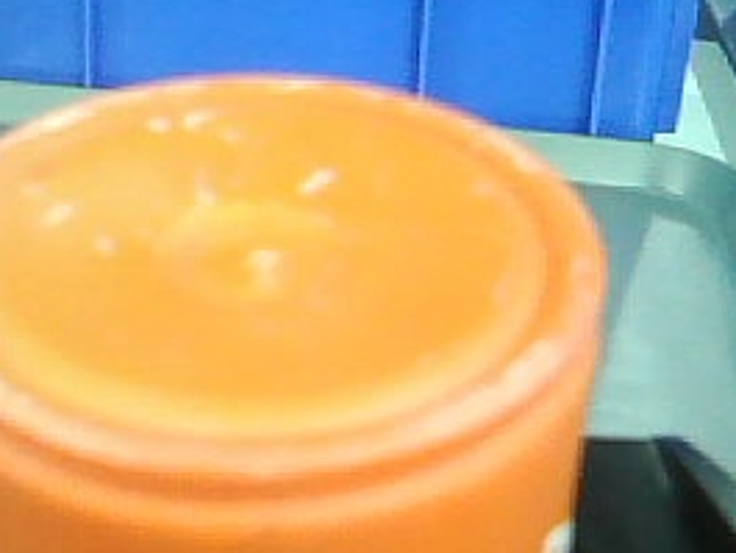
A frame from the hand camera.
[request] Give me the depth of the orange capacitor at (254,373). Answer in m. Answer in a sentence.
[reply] Relative to the camera, the orange capacitor at (254,373) sits at a depth of 0.08 m.
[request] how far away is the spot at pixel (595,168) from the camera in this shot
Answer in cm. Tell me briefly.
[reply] The depth of the spot at pixel (595,168) is 53 cm.
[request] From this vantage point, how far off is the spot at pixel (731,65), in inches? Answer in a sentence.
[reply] The z-distance from the camera to the spot at pixel (731,65) is 26 in.
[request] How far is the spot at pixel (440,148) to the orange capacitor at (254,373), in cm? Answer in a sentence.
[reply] The Euclidean distance from the spot at pixel (440,148) to the orange capacitor at (254,373) measures 3 cm.
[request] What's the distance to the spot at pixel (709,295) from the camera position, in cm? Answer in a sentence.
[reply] The range from the camera to the spot at pixel (709,295) is 45 cm.
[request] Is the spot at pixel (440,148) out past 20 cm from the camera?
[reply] No.
